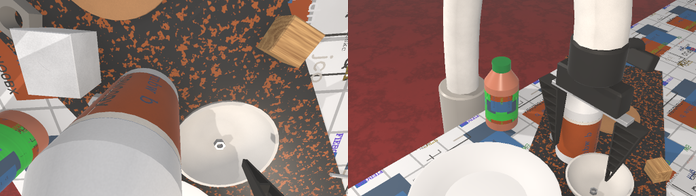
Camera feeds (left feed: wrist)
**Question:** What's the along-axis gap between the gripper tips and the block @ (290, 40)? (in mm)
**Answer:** approximately 15 mm

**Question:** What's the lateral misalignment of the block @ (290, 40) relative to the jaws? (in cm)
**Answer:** 6.8 cm right

